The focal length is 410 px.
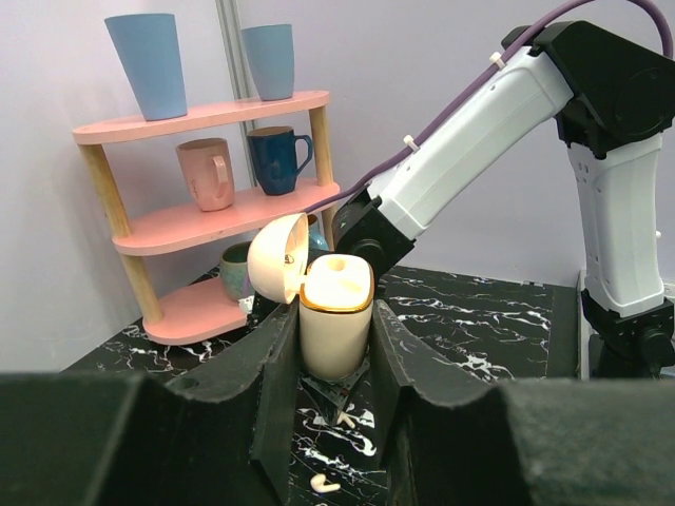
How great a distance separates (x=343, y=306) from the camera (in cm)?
11.7

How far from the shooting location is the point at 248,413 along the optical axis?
0.198ft

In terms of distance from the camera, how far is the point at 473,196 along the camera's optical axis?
81.2 cm

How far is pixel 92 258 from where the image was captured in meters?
0.69

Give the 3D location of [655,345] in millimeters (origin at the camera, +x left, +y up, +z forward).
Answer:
(-340, -95, 436)

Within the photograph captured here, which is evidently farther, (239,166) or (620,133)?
(239,166)

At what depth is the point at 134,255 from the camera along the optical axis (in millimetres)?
617

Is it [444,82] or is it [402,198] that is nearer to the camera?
[402,198]

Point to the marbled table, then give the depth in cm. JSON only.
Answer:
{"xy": [475, 337], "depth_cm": 64.8}

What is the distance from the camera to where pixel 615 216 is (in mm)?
389

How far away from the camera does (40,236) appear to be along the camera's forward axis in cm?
61.5

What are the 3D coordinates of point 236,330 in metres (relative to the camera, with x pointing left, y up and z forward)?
(0.180, -0.130, 0.724)

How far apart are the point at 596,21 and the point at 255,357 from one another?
30.65 inches

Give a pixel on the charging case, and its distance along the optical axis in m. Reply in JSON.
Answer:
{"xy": [335, 299], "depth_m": 0.119}

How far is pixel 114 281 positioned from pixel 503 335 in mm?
676

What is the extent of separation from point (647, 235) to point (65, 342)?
0.82m

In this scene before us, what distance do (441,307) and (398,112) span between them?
38.5 centimetres

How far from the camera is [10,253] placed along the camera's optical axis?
581 mm

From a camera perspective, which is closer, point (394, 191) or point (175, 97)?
point (394, 191)
